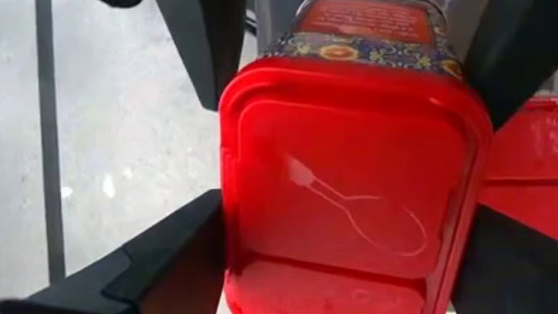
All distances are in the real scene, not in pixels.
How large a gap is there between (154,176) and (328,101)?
1.291 m

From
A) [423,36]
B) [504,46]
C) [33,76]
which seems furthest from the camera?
[33,76]

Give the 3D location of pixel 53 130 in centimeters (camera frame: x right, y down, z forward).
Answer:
(-71.2, -8.6, 146.2)

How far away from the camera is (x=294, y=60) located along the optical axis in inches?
3.19

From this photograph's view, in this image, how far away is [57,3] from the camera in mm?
1441

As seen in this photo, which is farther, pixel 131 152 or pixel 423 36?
pixel 131 152

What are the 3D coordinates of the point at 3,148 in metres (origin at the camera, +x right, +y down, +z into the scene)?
(-0.919, -0.030, 1.551)

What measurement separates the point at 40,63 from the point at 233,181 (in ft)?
5.286

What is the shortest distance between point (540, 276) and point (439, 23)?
2.39 inches

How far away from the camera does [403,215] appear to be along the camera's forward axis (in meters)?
0.084

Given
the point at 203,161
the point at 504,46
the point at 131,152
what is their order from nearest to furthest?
the point at 504,46, the point at 203,161, the point at 131,152

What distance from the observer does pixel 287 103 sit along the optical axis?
0.257 feet

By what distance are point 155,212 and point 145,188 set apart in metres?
0.075

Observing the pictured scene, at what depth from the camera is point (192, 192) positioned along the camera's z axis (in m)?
1.269

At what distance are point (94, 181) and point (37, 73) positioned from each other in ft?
1.365

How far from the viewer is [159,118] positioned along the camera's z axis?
4.266 ft

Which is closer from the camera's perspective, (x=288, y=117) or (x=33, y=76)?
(x=288, y=117)

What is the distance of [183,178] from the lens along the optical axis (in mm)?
1278

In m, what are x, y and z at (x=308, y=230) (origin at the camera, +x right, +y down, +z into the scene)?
(0.006, 0.014, 0.091)

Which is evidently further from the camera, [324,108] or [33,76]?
[33,76]

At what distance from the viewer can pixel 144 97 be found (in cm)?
132.0

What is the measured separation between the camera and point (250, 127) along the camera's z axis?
0.269 feet

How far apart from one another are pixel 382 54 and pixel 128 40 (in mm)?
1371
